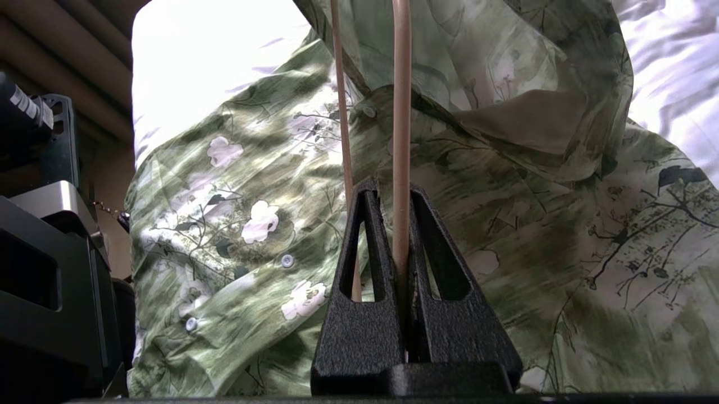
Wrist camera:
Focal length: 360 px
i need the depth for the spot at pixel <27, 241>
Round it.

That's 35cm.

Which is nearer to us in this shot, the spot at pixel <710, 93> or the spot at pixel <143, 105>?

The spot at pixel <710, 93>, I think.

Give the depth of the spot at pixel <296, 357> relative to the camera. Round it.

It's roughly 31cm from the lens.

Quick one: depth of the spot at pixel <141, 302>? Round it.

Approximately 42cm.

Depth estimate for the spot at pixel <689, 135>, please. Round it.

The spot at pixel <689, 135> sits about 30cm away.

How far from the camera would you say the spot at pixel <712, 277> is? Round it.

Depth: 25cm.

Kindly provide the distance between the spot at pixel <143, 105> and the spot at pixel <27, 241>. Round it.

Around 27cm.

